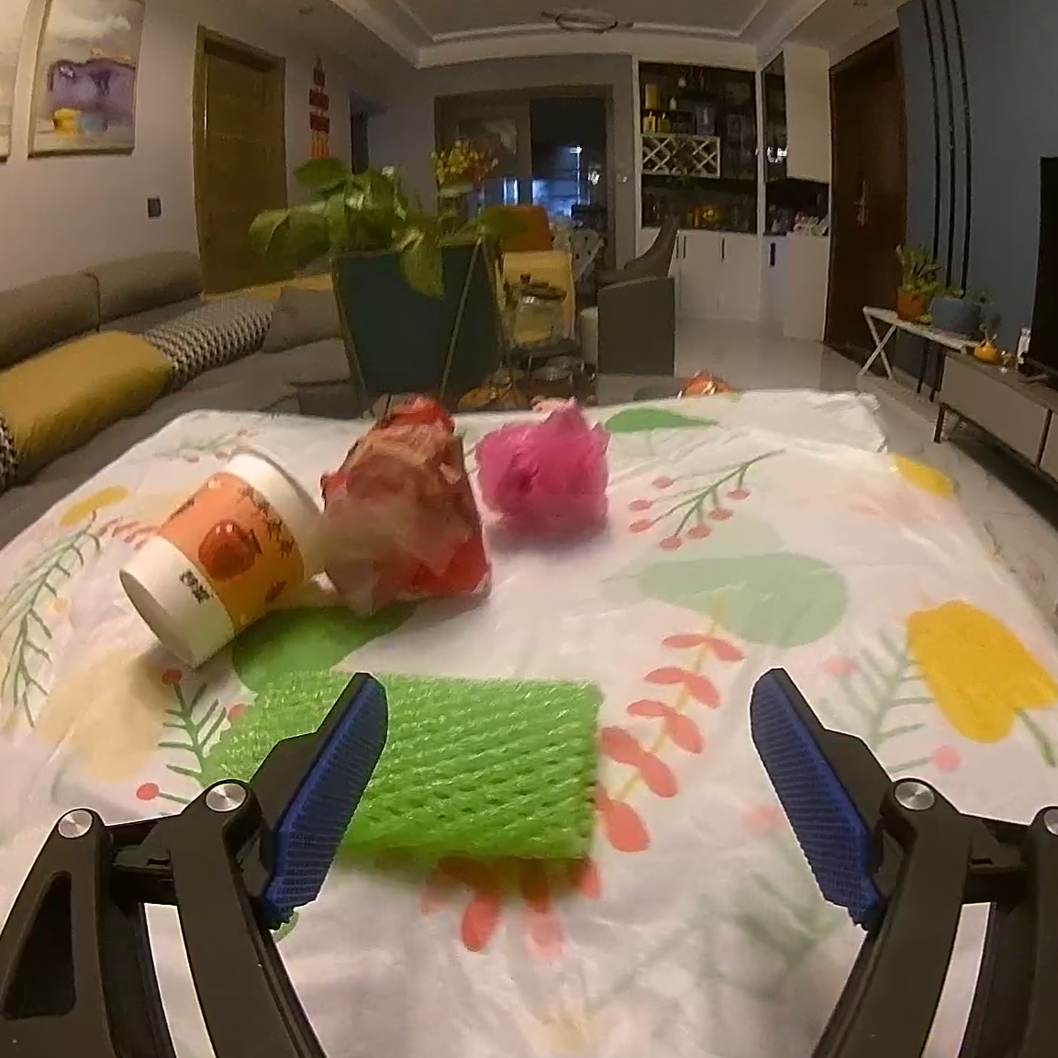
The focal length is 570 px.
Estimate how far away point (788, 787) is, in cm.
9.1
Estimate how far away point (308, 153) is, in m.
2.763
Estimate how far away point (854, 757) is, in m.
0.080
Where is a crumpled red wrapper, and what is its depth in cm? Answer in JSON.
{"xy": [409, 513], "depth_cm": 21.1}
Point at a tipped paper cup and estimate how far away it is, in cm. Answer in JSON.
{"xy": [226, 559], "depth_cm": 18.7}
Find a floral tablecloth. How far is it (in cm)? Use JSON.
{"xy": [753, 582], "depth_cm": 21.2}
